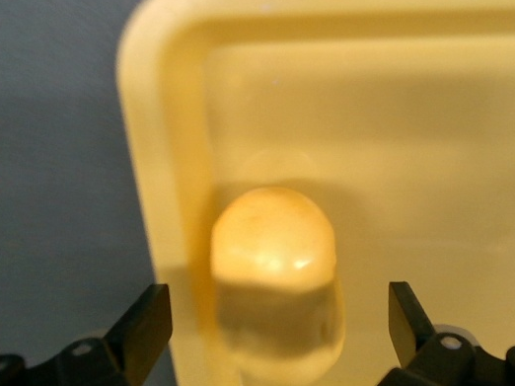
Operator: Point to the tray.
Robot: (430, 120)
